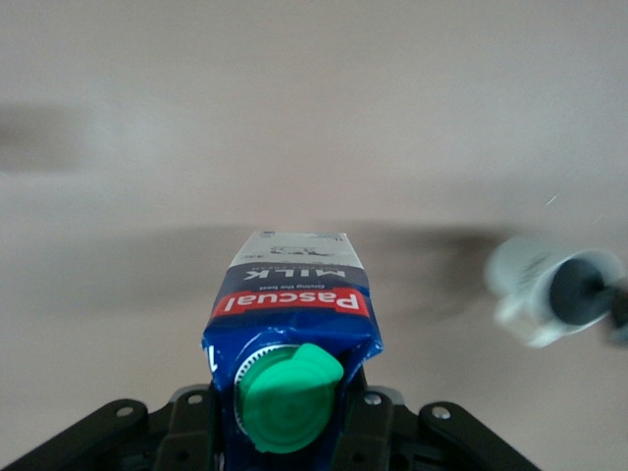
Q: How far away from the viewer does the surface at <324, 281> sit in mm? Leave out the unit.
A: 162
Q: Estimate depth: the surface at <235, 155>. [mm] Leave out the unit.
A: 453
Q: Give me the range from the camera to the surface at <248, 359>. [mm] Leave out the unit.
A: 121
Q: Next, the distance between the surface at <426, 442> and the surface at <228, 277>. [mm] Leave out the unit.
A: 103
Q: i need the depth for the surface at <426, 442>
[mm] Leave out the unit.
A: 104
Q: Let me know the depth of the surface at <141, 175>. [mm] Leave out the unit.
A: 451
